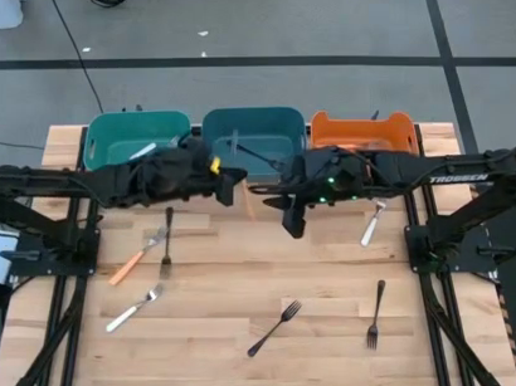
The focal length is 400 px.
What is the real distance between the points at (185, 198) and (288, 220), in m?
0.20
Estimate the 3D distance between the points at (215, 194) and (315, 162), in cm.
19.7
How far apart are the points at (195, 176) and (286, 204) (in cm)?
17.9
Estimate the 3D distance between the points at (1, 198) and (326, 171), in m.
0.54
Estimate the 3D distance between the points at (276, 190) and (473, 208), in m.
0.40
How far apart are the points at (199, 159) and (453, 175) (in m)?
0.44
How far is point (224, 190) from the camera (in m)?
0.72
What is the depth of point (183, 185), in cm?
75.1
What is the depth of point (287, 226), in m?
0.71
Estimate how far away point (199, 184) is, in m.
0.77
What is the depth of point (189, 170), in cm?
75.2
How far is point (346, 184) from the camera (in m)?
0.66
